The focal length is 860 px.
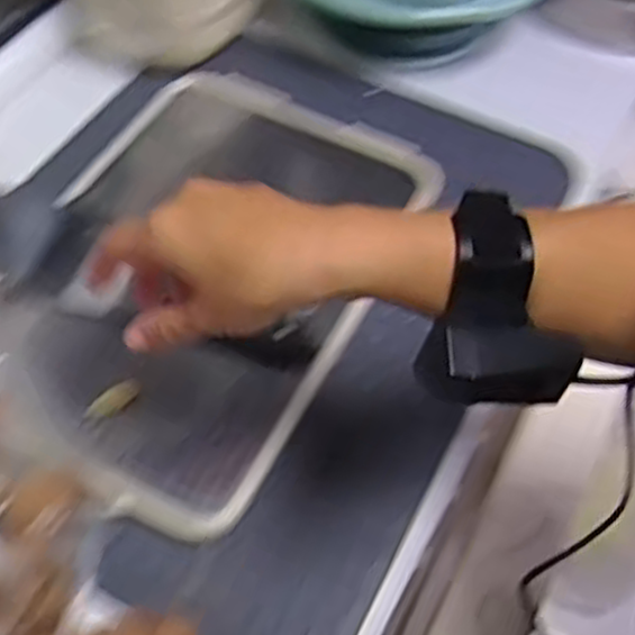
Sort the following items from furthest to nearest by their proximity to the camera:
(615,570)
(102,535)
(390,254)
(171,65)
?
(615,570), (171,65), (102,535), (390,254)

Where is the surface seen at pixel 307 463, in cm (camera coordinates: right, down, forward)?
(-0.6, 9.3, 55.4)

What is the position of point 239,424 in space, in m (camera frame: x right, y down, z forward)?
(-0.049, 0.067, 0.549)

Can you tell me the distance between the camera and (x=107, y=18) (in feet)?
2.356

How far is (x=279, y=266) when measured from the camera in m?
0.372

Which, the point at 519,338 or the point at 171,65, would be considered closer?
the point at 519,338

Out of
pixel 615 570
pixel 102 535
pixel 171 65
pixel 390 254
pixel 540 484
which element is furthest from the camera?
pixel 615 570

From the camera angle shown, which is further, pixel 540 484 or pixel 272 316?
pixel 540 484

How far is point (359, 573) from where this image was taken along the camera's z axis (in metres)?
0.520

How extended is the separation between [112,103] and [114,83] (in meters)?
0.020

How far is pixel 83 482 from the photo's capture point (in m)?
0.528

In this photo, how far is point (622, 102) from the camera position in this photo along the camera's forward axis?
0.830m

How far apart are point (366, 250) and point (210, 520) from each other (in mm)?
239

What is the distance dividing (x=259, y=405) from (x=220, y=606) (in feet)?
0.397

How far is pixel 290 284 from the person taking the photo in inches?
14.71

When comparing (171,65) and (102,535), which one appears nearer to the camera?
(102,535)

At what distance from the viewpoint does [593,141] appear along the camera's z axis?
85.6 cm

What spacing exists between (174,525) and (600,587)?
0.977 meters

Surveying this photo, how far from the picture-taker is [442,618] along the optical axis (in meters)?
0.628

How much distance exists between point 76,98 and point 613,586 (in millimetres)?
1047

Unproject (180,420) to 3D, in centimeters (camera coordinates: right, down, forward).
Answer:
(-8.7, 6.6, 55.4)

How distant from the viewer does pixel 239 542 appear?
527 mm
